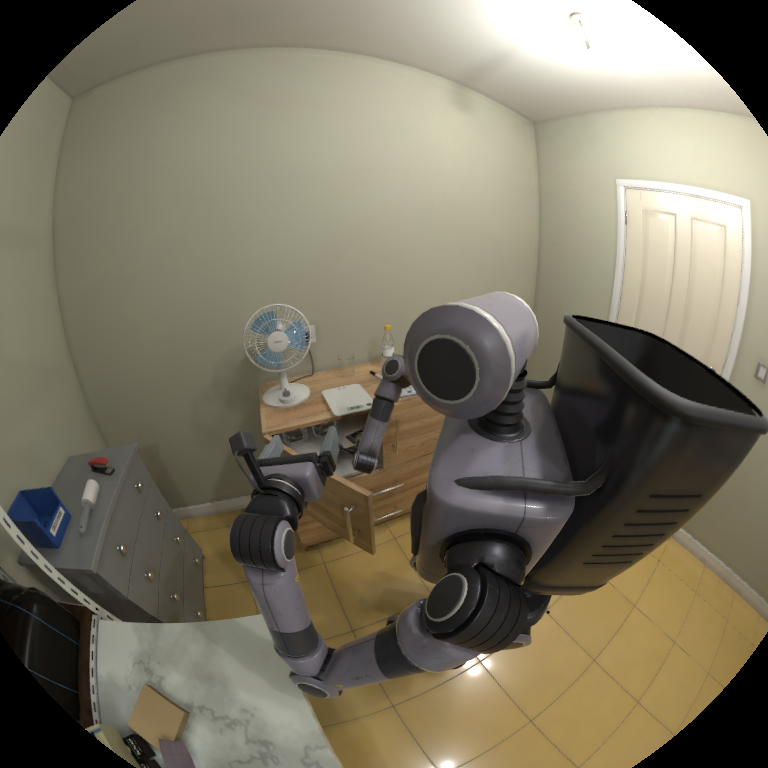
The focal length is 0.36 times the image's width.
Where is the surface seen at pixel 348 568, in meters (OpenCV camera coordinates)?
(-0.178, 0.925, 1.159)

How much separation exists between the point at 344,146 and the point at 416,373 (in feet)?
4.231

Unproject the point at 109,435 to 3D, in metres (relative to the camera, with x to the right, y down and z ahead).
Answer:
(-1.475, 0.277, 0.934)

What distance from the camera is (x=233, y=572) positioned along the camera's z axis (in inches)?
41.38

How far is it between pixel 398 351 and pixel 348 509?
101.2 cm

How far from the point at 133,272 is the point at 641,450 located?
1.554 metres

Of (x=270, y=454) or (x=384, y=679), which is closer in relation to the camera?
(x=384, y=679)

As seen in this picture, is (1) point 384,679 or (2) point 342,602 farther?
(2) point 342,602

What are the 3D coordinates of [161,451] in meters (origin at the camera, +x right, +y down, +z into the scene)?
(-1.203, 0.365, 1.117)

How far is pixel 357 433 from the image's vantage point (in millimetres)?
1144

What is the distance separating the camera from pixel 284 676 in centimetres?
27.0

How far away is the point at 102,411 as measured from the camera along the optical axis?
34.73 inches

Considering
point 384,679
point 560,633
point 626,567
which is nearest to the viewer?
point 384,679

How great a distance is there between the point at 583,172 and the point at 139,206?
2.495 m

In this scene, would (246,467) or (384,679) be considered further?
(246,467)

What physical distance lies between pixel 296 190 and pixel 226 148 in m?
0.404

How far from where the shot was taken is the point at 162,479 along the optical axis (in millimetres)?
1165

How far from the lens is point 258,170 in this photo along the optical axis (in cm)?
84.8

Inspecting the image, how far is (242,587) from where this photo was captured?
984mm

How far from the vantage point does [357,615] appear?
92.4 cm

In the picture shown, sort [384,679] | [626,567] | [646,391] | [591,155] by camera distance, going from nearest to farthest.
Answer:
[646,391] → [384,679] → [626,567] → [591,155]

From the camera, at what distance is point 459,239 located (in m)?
1.394

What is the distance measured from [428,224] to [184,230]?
3.911 ft
